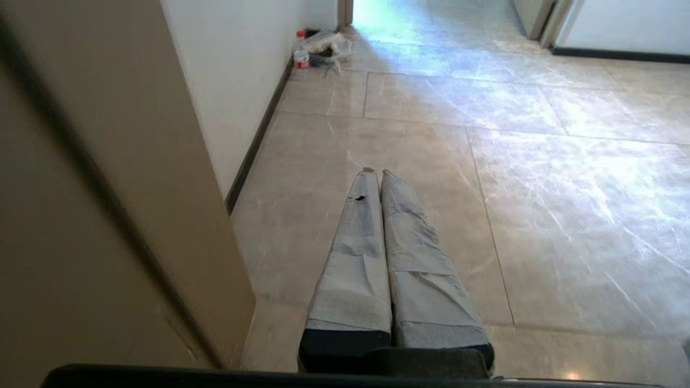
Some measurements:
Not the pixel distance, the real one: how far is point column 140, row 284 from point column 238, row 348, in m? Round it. Roughly 0.42 m.
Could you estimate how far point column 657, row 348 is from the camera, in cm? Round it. Maybe 78 cm.
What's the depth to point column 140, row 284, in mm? Estimated at 322 mm.
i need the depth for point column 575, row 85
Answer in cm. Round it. Approximately 166 cm.
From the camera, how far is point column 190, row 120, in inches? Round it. Its depth is about 18 in.
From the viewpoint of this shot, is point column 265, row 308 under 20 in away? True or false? False
